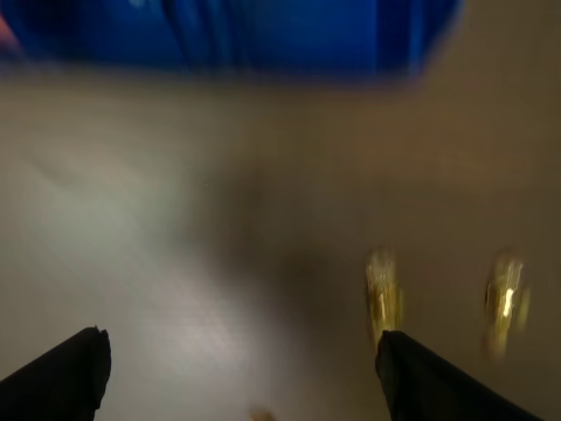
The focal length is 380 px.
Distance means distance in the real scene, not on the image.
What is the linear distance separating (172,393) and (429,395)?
0.674 ft

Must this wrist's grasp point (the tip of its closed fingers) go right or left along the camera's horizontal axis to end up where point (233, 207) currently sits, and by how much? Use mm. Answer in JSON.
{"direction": "left", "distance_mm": 22}

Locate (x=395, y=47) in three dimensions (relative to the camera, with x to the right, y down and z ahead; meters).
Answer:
(0.068, -0.097, 0.234)

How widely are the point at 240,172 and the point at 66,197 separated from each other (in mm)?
110

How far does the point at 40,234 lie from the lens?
225 millimetres

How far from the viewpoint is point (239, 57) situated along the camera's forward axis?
240mm

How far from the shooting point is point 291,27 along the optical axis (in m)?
0.241

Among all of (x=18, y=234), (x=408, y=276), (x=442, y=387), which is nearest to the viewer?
(x=442, y=387)

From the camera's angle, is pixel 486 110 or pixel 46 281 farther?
pixel 486 110

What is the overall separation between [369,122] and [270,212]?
0.089 m

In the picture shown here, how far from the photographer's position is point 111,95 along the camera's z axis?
230mm

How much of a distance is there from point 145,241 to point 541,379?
28.9cm

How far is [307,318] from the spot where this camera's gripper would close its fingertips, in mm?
162

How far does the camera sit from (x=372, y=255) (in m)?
0.260

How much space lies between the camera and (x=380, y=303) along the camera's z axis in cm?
26.2

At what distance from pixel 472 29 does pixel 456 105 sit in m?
0.052

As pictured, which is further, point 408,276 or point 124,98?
point 408,276

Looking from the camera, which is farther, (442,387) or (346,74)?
(346,74)

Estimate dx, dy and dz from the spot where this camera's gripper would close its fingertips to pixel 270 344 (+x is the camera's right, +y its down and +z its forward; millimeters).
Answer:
(1, 56, 151)

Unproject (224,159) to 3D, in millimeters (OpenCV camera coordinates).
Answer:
(-36, -32, 243)

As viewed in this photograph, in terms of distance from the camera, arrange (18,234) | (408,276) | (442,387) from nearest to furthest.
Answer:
(442,387) → (18,234) → (408,276)

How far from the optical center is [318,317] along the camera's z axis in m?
0.255

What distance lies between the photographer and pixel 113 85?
230 mm

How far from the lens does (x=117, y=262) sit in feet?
0.764

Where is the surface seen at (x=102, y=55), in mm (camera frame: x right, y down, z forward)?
(-108, -94, 223)

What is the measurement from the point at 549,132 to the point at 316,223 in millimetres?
176

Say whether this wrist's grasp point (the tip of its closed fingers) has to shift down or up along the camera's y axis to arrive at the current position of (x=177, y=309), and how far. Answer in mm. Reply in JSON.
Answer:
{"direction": "down", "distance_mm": 32}
